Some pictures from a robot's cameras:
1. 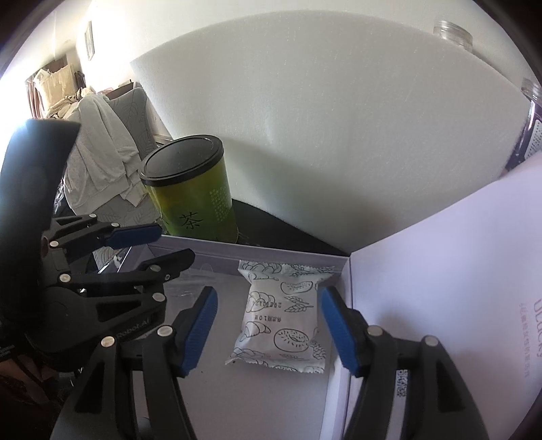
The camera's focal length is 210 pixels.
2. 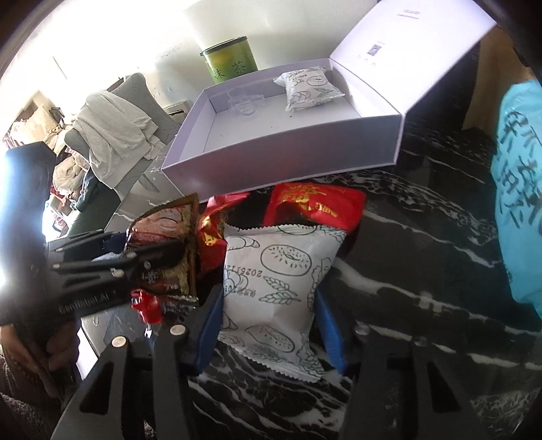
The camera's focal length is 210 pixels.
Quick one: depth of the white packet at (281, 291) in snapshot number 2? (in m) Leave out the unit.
0.11

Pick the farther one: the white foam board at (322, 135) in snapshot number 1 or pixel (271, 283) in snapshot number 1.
pixel (271, 283) in snapshot number 1

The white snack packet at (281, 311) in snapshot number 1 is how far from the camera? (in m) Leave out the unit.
0.15

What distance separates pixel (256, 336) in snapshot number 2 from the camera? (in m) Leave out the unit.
0.10

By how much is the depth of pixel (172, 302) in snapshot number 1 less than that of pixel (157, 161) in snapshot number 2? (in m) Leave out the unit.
0.11

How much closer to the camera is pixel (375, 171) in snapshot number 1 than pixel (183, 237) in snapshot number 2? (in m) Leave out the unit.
0.03

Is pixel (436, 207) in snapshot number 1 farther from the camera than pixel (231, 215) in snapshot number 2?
no

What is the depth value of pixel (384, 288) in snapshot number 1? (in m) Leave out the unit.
0.13

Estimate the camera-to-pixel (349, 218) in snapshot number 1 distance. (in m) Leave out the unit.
0.19

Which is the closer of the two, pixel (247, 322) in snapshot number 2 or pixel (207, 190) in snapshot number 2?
pixel (247, 322) in snapshot number 2

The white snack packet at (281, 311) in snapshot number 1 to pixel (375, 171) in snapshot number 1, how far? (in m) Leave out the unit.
0.13

